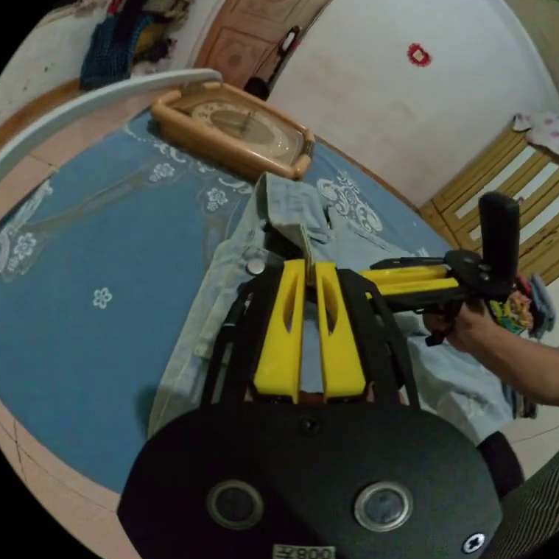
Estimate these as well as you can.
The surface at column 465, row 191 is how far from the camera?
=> around 1.99 m
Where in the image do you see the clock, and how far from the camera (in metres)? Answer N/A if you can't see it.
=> column 237, row 127, 0.50 m
